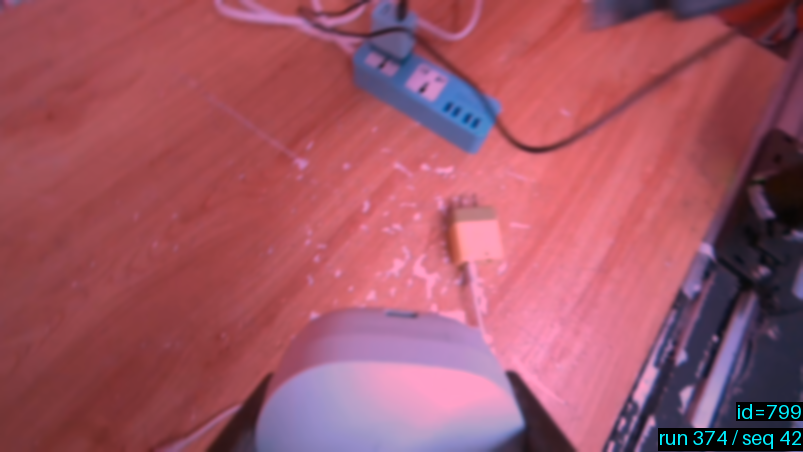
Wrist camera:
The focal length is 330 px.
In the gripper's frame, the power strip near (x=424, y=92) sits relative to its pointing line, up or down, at 3 cm up.
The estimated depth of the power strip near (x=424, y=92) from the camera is 34 cm.
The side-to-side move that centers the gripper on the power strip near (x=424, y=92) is 3 cm right.
